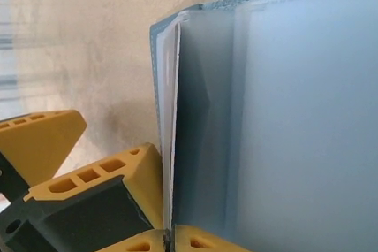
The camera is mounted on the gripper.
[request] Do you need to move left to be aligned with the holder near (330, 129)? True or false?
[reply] False
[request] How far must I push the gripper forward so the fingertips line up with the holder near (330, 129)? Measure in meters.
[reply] 0.006 m
